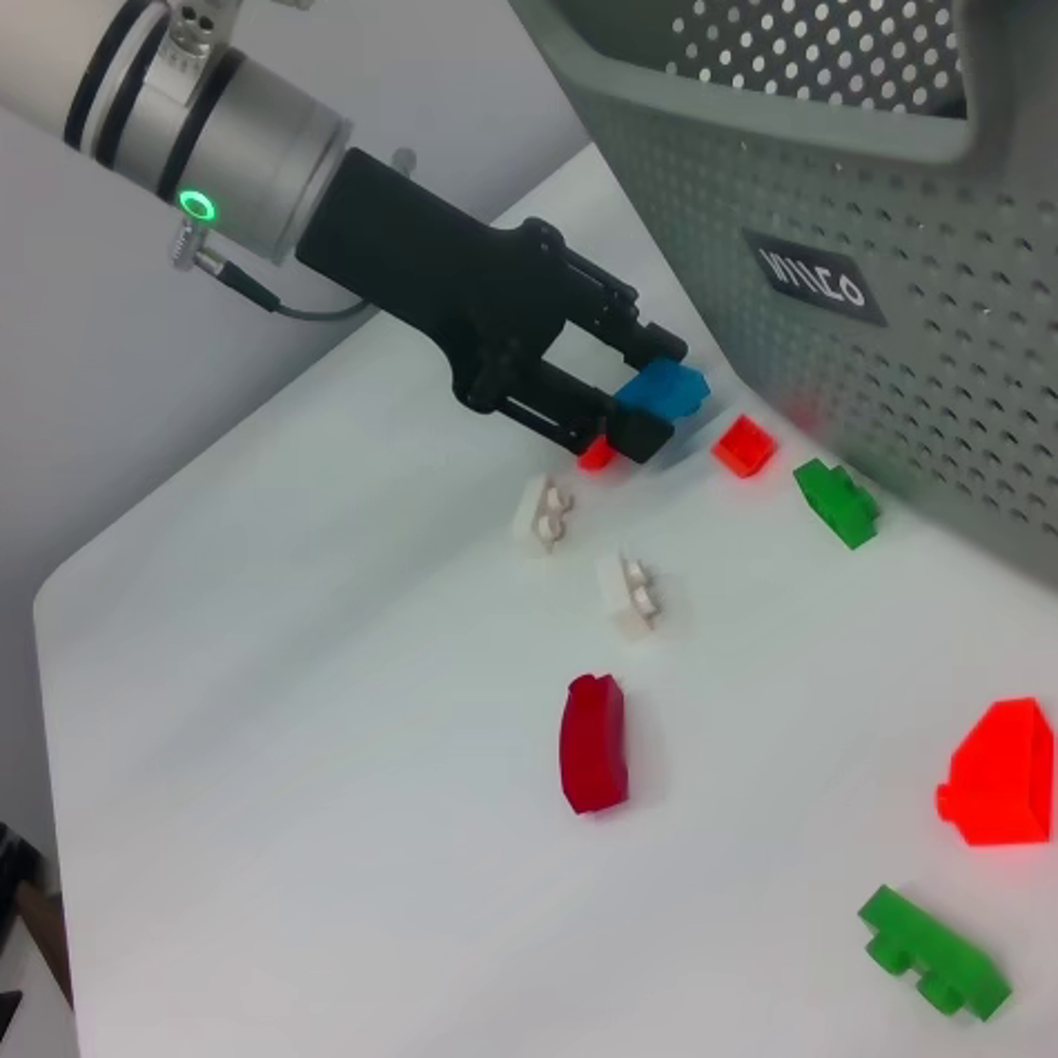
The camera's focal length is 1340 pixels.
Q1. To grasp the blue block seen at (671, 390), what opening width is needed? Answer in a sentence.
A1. A grasp on the blue block seen at (671, 390) requires a jaw opening of about 2.6 cm.

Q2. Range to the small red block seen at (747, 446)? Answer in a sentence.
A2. Seen from the camera, the small red block seen at (747, 446) lies at a depth of 47.6 cm.

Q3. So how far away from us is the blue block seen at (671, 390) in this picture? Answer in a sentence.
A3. The blue block seen at (671, 390) has a depth from the camera of 50.6 cm.

